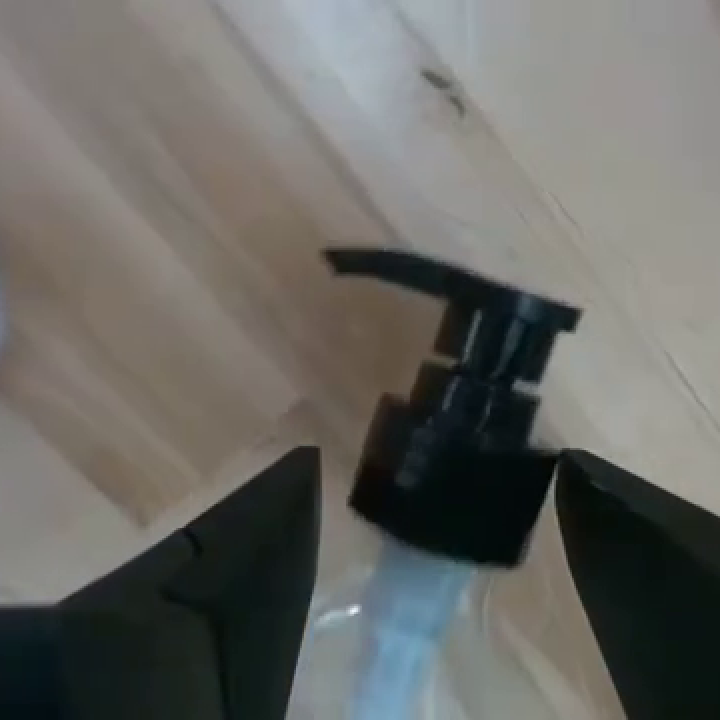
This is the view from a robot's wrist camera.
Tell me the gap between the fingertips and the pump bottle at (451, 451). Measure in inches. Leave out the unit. 0.3
